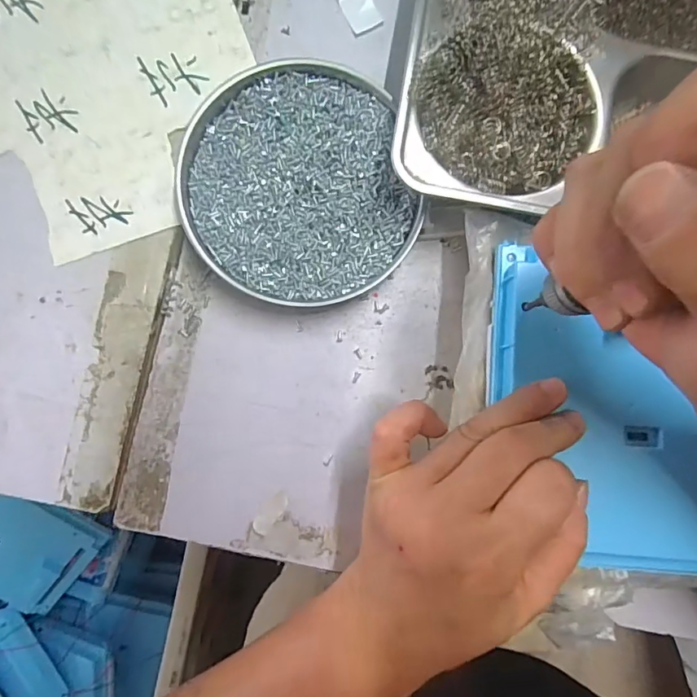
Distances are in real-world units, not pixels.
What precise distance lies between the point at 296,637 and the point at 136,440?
5.44 inches

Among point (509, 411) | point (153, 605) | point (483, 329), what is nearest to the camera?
point (509, 411)

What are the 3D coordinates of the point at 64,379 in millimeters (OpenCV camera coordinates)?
(-160, 17, 268)

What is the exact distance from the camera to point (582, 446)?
0.797 ft

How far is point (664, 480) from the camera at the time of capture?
23.3cm

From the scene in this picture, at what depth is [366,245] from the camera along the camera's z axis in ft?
0.920

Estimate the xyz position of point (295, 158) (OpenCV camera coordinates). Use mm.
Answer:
(-31, -112, 281)

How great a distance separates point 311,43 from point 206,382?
0.720 ft

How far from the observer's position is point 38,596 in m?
0.550

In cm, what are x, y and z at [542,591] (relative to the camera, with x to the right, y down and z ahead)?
(8.2, 10.3, 20.2)

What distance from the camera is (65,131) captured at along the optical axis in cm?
27.7

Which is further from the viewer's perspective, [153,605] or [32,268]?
[153,605]

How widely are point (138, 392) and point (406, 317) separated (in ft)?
0.531

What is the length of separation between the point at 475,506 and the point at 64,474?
221 mm

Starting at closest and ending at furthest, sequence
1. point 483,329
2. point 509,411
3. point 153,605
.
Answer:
1. point 509,411
2. point 483,329
3. point 153,605

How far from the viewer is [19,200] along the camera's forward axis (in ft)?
0.900

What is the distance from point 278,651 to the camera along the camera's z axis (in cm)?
23.5

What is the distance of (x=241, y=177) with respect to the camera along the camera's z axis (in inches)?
10.98

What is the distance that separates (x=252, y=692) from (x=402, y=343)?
19.5 cm

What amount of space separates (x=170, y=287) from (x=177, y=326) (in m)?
0.023

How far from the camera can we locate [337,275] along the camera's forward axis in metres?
0.279

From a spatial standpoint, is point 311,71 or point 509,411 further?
point 311,71

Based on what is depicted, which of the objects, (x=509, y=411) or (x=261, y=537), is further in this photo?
(x=261, y=537)
